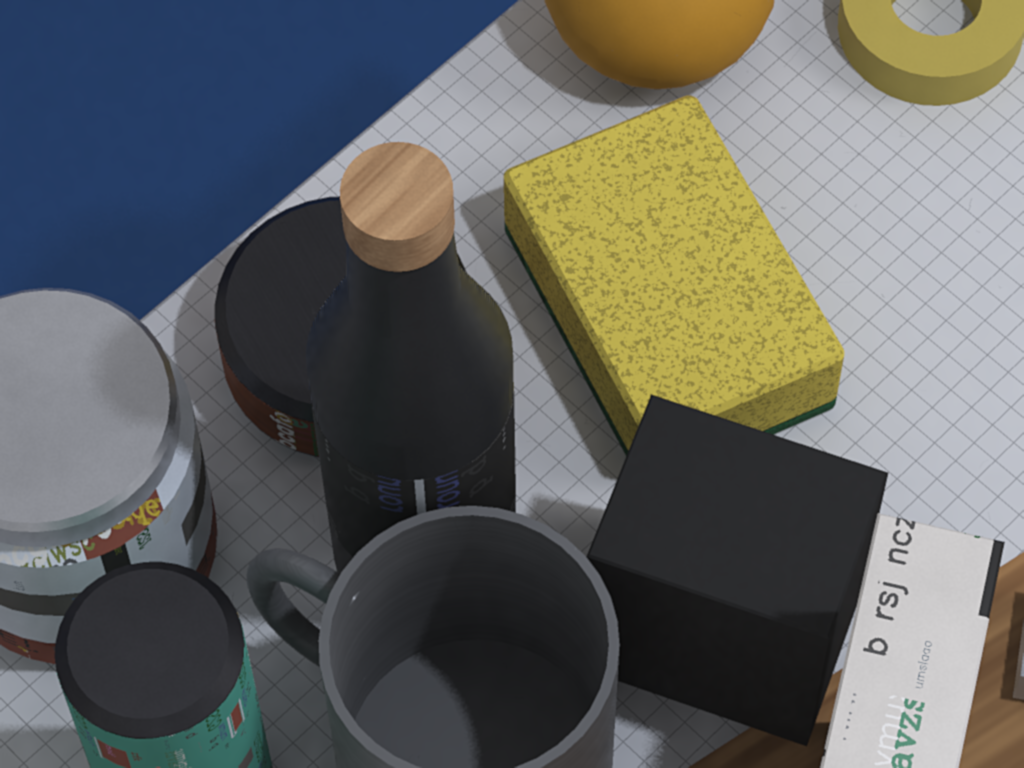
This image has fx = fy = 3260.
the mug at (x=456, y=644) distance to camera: 41.1 inches.
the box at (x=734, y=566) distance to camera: 37.8 inches.
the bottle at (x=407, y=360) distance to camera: 35.6 inches.
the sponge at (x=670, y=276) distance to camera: 42.0 inches.
